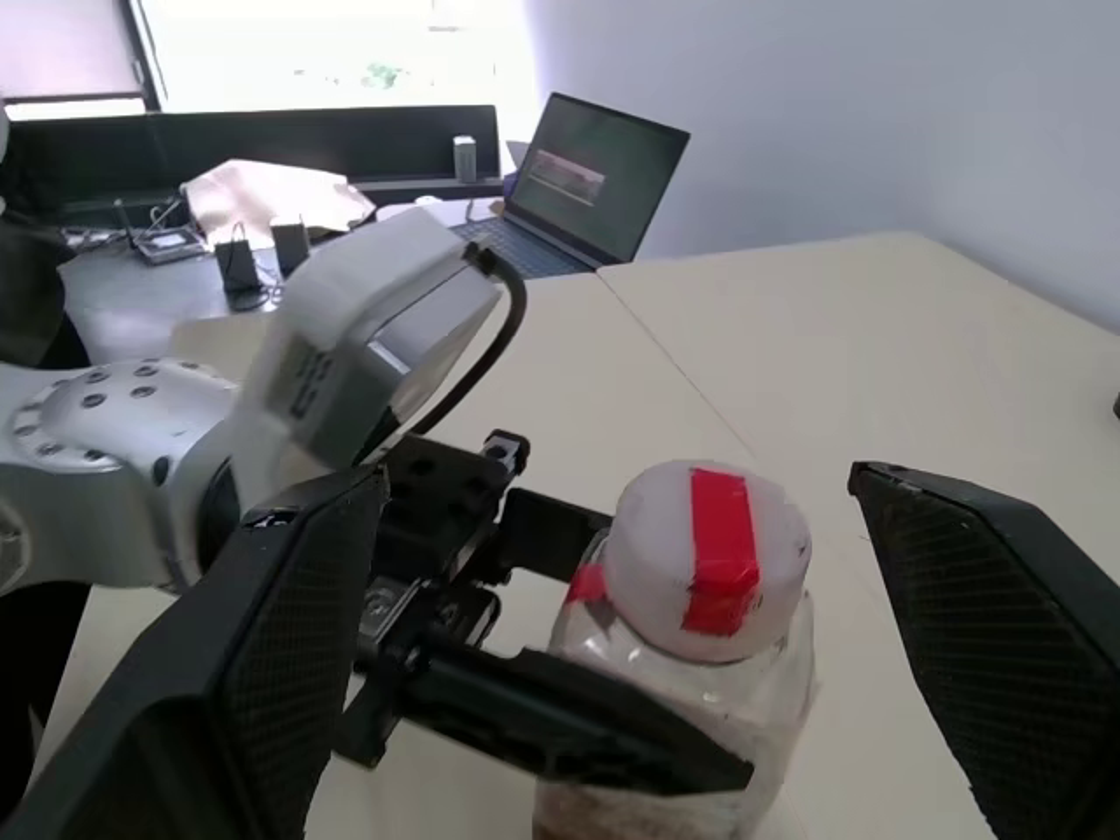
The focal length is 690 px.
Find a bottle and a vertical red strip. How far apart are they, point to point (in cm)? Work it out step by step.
Bottle: pixel (686, 604), depth ≈ 12.3 cm
Vertical red strip: pixel (725, 576), depth ≈ 12.0 cm
Gap across the image ≈ 0.8 cm
Depth gap = 12.3 − 12.0 = 0.3 cm
Straight-line distance = √(gap across the image² + depth gap²) = √(0.8² + 0.3²) = 0.9 cm
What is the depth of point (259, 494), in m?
0.142
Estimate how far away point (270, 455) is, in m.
0.133
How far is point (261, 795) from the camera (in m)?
0.062
